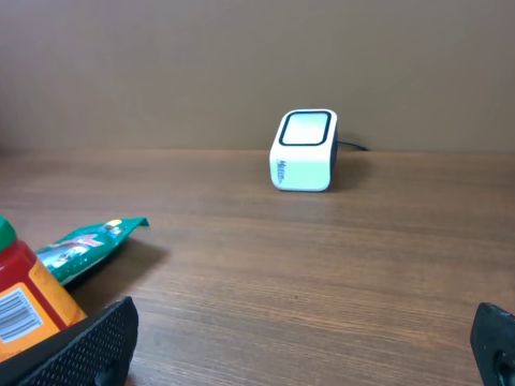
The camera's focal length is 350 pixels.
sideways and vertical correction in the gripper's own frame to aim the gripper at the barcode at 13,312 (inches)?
left by 8 in, down by 4 in

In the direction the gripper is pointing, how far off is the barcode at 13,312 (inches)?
4 in

